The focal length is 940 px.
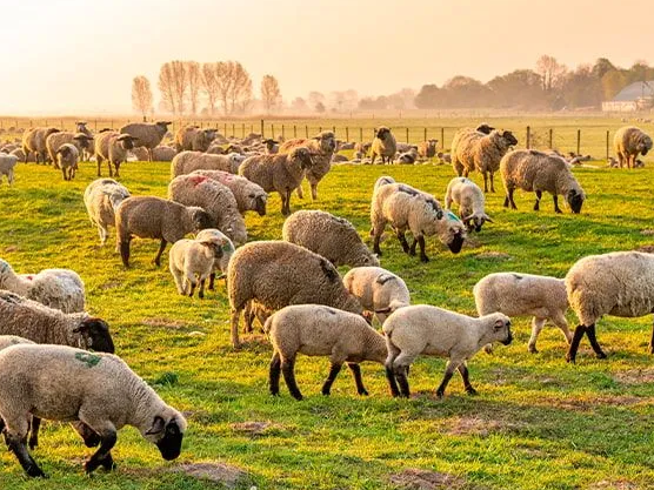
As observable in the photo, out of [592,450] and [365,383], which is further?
[365,383]

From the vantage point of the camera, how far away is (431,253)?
72.1 ft

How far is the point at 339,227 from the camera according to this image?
60.8 feet

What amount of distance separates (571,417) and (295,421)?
3301 mm

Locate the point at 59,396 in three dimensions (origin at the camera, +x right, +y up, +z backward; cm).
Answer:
(-258, -146, -898)

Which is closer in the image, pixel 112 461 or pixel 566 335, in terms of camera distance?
pixel 112 461

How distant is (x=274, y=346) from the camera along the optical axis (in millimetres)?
12338

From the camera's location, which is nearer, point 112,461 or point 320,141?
point 112,461

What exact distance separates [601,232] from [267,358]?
11.8 m

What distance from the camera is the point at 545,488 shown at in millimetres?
9039

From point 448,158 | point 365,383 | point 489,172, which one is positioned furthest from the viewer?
point 448,158

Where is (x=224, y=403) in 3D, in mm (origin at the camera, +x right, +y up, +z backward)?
(-1324, -2042, -12048)

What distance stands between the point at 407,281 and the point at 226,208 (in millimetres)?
5089

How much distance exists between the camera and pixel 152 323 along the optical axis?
1665 centimetres

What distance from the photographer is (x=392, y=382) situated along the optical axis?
1218cm

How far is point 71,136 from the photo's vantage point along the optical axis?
4018 centimetres

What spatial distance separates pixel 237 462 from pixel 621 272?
7.18m

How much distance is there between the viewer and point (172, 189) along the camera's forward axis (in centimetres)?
2325

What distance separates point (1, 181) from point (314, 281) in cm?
2338

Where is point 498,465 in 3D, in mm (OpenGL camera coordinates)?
(1738, -2247, -9607)

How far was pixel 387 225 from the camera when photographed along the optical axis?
24551 mm

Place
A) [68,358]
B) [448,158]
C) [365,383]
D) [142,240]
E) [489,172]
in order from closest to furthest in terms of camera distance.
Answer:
[68,358] < [365,383] < [142,240] < [489,172] < [448,158]

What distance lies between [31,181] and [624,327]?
24149 millimetres
